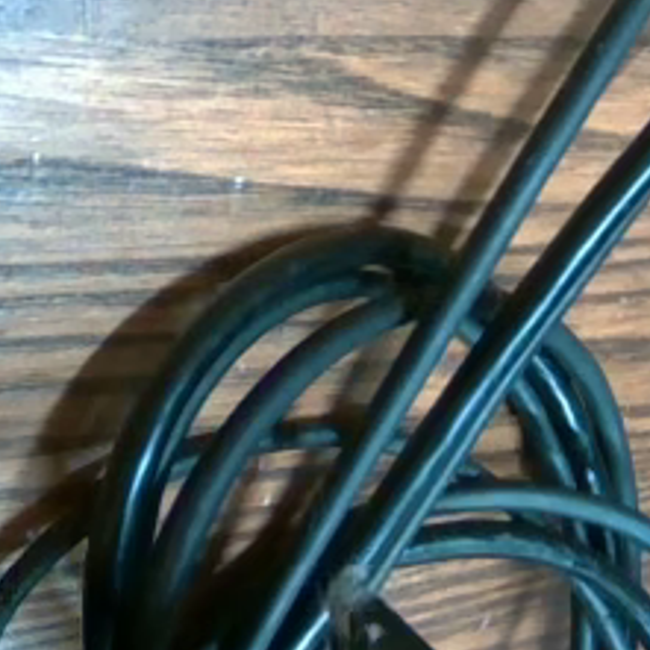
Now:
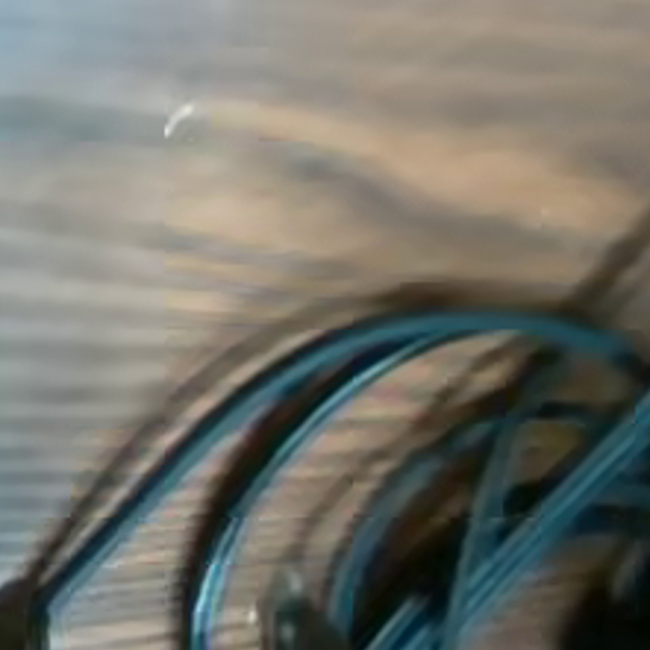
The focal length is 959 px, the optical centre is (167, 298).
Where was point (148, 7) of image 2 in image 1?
out of view
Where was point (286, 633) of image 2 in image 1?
on the gripper
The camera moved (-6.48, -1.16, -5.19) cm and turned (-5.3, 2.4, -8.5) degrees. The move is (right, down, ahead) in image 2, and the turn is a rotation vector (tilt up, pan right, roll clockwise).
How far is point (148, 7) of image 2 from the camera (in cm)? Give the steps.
Same point in image 1: out of view, so can't triangulate
Estimated depth ~ 11.0 cm
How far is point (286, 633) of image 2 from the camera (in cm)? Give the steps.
Same point in image 1: it moves with the camera, so can't triangulate
Estimated depth ~ 8.1 cm
